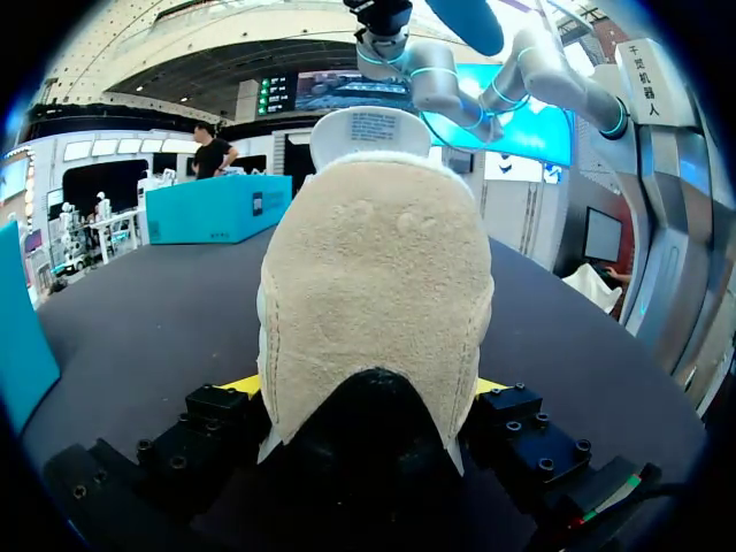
Q: Does the spot at (531,144) appear closer to the camera than the spot at (238,124) in this picture?
A: yes
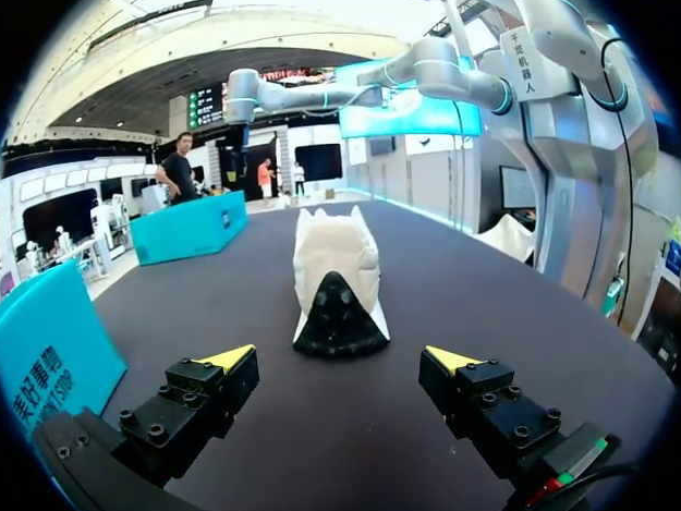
Q: Does the spot at (400,130) appear closer to the camera than the spot at (223,350) in this picture?
A: no
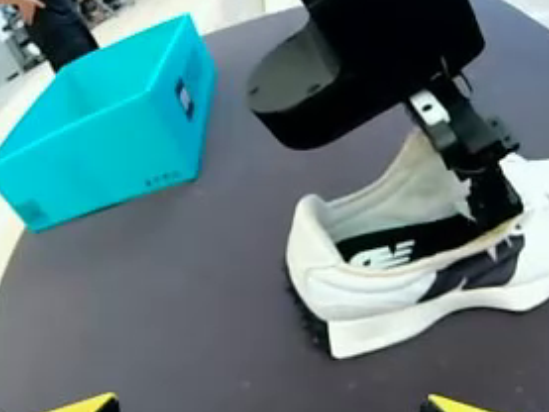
Q: Does the spot at (510,347) appear closer to the camera than the spot at (111,4) in this picture?
A: yes
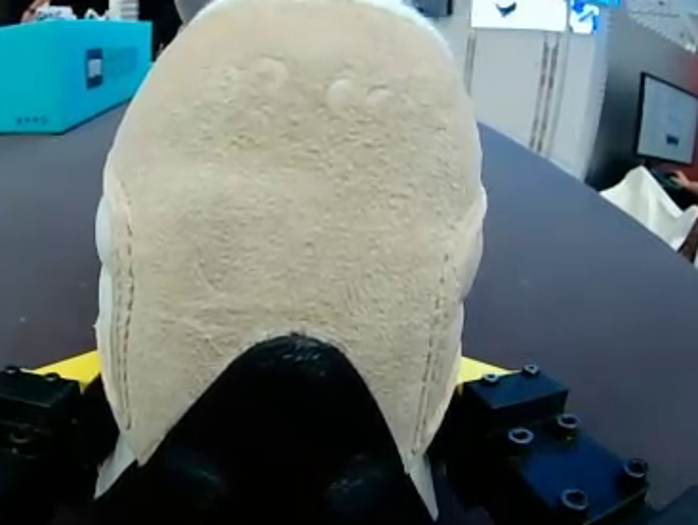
Q: Does the spot at (542,321) appear closer to the camera than the spot at (618,199) in this picture?
A: yes
